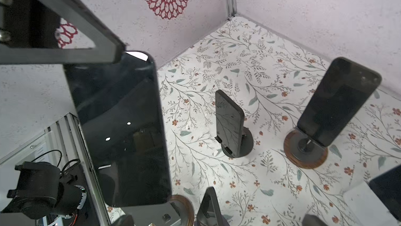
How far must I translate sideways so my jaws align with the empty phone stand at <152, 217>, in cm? left: 11.9
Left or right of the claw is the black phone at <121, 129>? left
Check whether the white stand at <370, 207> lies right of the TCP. Yes.
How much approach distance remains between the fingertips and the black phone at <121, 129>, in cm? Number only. 8.2
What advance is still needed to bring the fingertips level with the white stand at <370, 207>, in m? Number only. 0.165
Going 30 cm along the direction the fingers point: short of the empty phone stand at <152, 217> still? No.
